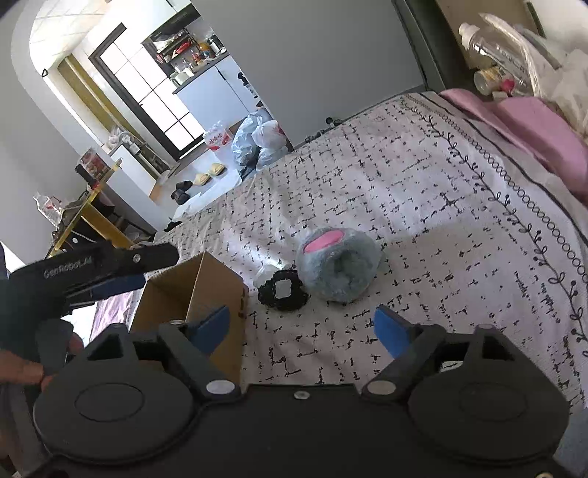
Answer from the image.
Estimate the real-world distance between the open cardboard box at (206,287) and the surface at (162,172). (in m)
About 3.327 meters apart.
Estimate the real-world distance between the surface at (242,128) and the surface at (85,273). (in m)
About 1.786 meters apart.
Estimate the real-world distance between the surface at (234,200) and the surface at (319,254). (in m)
About 0.406 meters apart.
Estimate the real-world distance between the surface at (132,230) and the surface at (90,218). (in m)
About 0.761 meters apart.
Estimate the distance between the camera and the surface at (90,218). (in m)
The camera is 0.937 meters from the surface at (90,218).
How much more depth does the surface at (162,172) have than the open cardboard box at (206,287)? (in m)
Close to 2.744 meters.
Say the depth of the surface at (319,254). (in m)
I'd say 0.296 meters.
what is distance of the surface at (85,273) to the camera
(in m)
0.126 meters from the camera.
